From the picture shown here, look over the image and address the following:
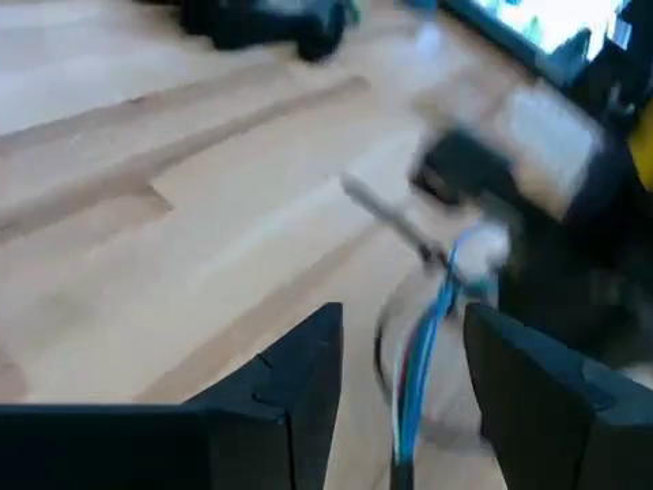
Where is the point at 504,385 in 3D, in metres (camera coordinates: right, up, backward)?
(0.033, -0.026, -0.080)

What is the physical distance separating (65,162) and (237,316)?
0.428 ft

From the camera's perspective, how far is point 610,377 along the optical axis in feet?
0.21

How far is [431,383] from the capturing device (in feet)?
0.80

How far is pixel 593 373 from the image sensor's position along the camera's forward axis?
6.5cm

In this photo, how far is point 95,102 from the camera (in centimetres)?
28.6

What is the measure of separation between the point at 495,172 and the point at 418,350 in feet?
0.42

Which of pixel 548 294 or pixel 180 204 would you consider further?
pixel 180 204

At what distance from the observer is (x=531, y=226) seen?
16.9 cm

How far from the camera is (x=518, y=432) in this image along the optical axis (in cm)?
7.4

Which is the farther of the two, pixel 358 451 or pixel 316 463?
pixel 358 451

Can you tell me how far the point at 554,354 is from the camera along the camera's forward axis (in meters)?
0.07

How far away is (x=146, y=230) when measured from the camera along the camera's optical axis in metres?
0.24

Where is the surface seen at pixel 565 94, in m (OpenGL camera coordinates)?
(0.321, 0.202, -0.570)

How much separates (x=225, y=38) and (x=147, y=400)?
29.3 cm

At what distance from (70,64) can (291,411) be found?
1.056ft

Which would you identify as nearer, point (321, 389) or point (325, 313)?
point (321, 389)
